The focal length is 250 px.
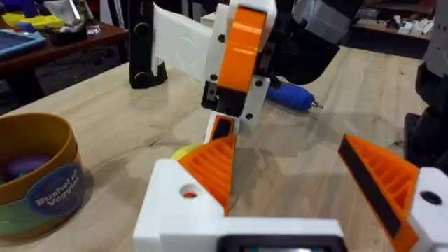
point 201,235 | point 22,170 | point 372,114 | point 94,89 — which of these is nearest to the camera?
point 201,235

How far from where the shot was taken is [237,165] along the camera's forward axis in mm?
405

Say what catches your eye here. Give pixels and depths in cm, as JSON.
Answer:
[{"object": "bucket", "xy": [35, 176], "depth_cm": 25.4}, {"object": "blue screwdriver", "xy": [290, 94], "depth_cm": 52.4}]

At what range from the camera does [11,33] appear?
3.777 ft

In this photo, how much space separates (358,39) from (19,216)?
73.00 inches

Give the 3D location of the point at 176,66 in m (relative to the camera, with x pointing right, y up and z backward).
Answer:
(-0.055, 0.075, -0.305)

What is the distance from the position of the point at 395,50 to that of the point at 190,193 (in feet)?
5.922

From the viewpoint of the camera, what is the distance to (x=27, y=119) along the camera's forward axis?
0.339 m

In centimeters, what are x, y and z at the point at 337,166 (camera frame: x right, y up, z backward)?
(18.4, -6.0, -40.8)

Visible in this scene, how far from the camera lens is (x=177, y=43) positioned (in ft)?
0.950

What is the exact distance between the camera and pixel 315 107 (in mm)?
554

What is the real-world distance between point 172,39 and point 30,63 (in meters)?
1.052

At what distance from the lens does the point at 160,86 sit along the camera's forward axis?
24.37 inches

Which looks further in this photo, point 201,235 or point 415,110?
point 415,110

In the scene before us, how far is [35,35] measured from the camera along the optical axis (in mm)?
1153

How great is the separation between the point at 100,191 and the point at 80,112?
237 millimetres

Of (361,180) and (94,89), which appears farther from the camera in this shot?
(94,89)

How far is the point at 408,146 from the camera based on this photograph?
0.434 metres
